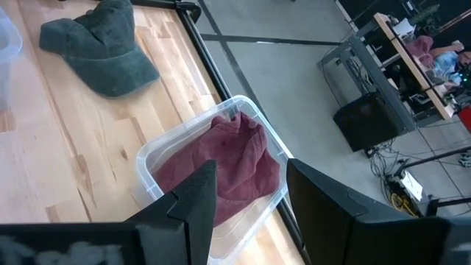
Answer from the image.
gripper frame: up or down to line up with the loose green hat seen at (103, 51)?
Up
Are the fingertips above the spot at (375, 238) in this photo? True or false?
True
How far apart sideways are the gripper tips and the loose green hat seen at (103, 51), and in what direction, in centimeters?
25.4 cm left
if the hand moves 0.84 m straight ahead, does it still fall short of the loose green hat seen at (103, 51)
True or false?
False
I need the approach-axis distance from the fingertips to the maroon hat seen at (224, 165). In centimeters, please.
24.5 cm
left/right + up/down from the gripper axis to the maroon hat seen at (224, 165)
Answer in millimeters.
28 mm left / 133 mm down
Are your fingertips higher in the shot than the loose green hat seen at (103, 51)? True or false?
False
